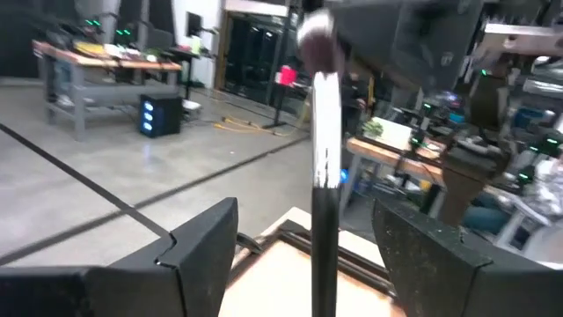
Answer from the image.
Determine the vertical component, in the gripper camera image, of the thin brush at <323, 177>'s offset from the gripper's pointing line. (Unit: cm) 0.8 up
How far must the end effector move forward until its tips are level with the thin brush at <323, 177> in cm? 1.3
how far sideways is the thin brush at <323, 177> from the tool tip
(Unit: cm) 0.6 right
